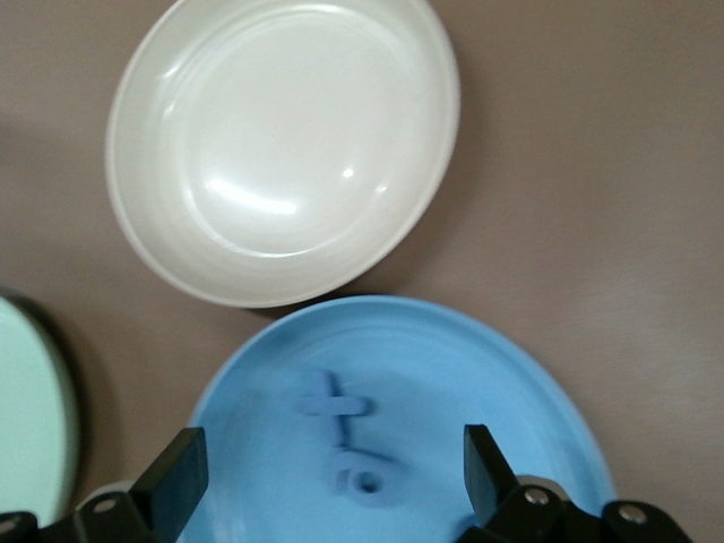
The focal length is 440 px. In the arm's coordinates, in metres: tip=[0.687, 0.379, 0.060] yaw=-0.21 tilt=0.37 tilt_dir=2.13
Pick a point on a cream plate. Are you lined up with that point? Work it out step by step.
Cream plate: pixel (284, 146)
Where the gripper would land: (372, 408)
Gap right in the image ≈ -0.050 m
Gap up in the image ≈ 0.146 m
Image right, in the arm's axes = (cos(yaw), sin(yaw)) = (cos(-0.21), sin(-0.21)) = (0.978, -0.208)
Image up, in the arm's axes = (-sin(yaw), cos(yaw)) = (0.208, 0.978)
Move = gap right * image right + gap up * image up = -0.050 * (0.978, -0.208) + 0.146 * (0.208, 0.978) = (-0.019, 0.153) m
Goal = tip + move = (0.687, 0.379) + (-0.019, 0.153) = (0.668, 0.532) m
Length of the move = sqrt((-0.019)^2 + 0.153^2) = 0.154 m
Lined up (within 0.02 m)? 0.154 >= 0.02, so no
